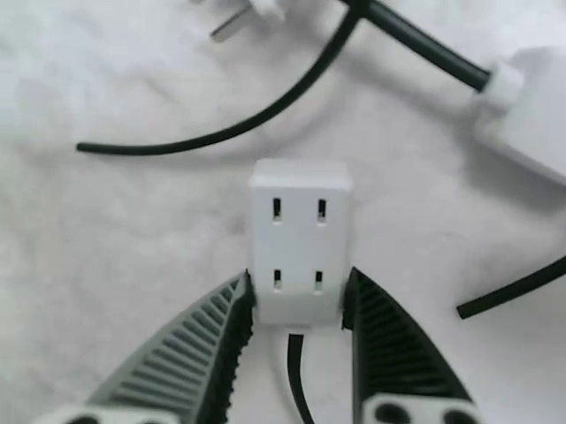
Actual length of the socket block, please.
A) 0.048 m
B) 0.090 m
A)
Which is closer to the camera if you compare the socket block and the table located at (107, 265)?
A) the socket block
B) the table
A)
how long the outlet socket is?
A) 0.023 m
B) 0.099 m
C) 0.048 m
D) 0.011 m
C)
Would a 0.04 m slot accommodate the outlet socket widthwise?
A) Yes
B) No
A)
